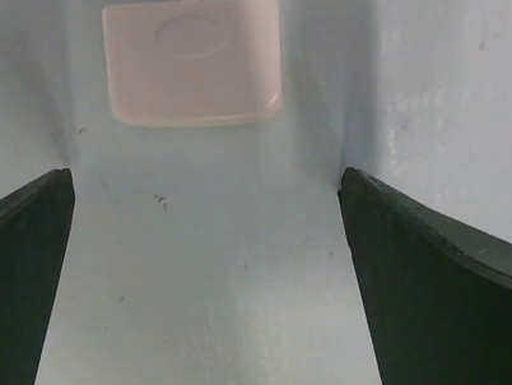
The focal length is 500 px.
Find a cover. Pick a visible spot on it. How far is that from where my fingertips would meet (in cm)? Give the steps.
Where the fingertips would meet: at (205, 181), depth ≈ 14.9 cm
Cover: at (194, 61), depth ≈ 14.4 cm
Forward = object depth - fingertip depth = 14.4 - 14.9 = -0.5 cm
Right of the fingertips ≈ -0.3 cm
Down from the fingertips ≈ -3.5 cm
Distance = √(forward² + right² + down²) = √((-0.5)² + (-0.3)² + (-3.5)²) = 3.5 cm
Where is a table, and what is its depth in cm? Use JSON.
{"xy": [459, 8], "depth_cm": 13.5}
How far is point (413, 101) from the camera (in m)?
0.14
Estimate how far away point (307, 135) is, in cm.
14.9
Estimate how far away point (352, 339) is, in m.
0.17
